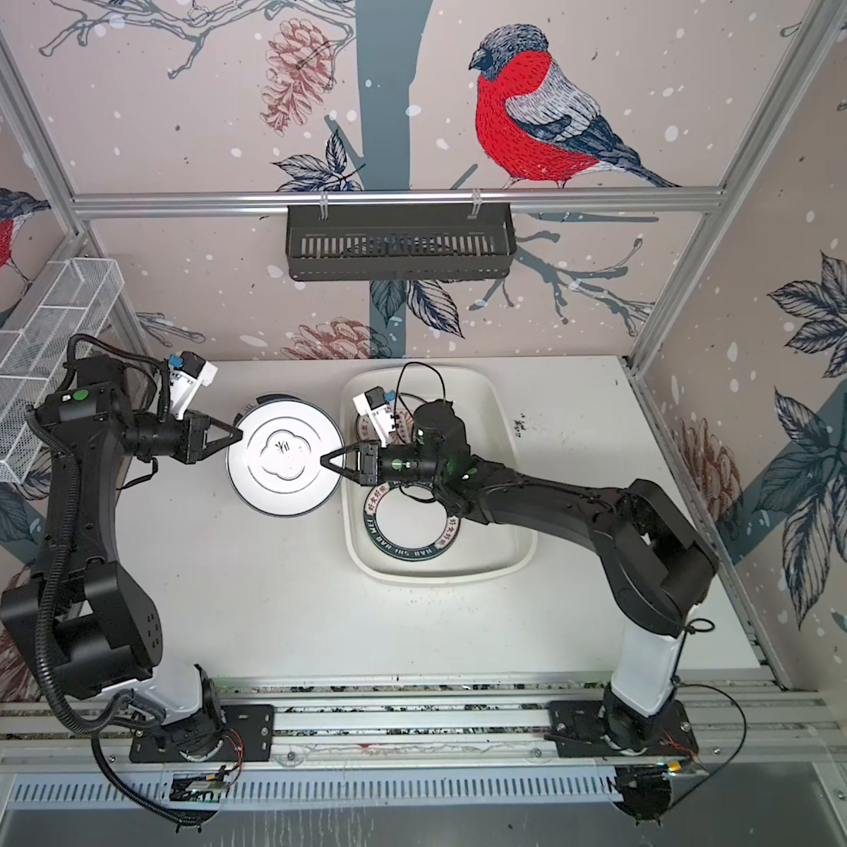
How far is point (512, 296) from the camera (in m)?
1.15
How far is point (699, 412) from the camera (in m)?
1.06
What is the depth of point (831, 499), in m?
0.74
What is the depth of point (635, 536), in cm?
50.1
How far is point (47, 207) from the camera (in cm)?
91.6
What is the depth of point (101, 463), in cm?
52.4
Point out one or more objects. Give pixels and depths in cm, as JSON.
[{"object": "black hanging wire basket", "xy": [323, 245], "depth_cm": 95.5}, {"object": "horizontal aluminium frame bar", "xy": [87, 203], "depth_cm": 94.1}]
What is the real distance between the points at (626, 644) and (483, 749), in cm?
29.6
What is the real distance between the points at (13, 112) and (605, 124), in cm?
96.7
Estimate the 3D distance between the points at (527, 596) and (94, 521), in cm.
69.9
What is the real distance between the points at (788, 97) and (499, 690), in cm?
103.2
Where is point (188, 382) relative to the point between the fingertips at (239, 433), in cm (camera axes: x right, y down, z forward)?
-5.3, -7.4, -6.8
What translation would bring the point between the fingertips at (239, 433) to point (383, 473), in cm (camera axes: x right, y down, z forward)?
21.6, 5.9, -1.3
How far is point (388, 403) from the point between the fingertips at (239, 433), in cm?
22.9
